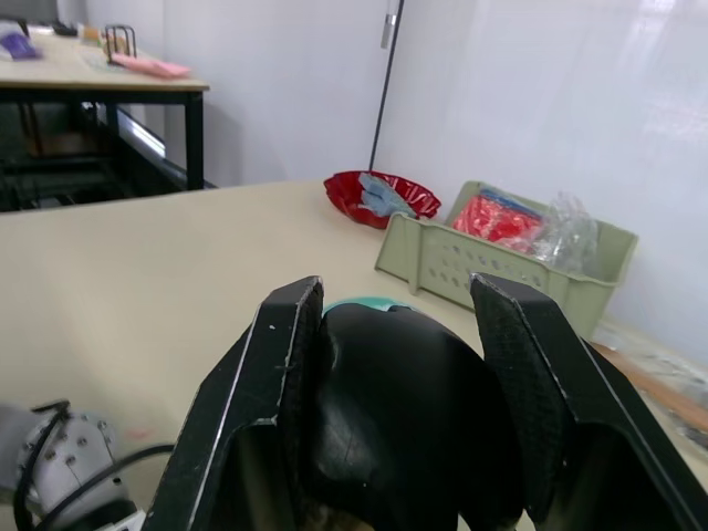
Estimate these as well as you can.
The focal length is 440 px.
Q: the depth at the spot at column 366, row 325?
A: The spot at column 366, row 325 sits about 3.2 in away.
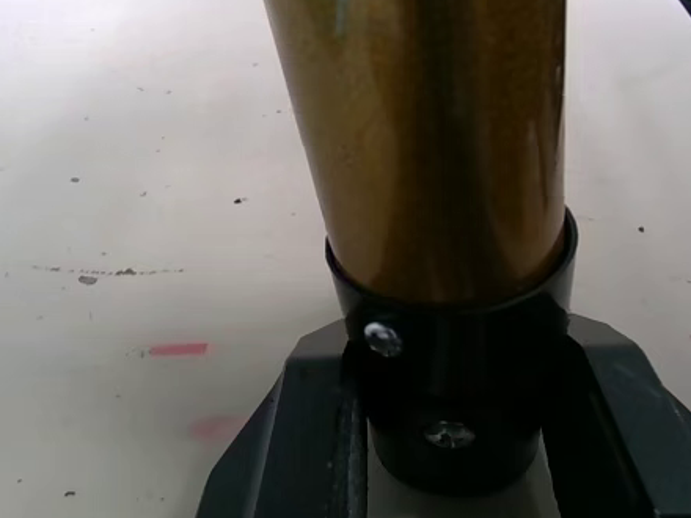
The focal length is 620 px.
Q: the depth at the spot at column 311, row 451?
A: The spot at column 311, row 451 sits about 2.5 in away.
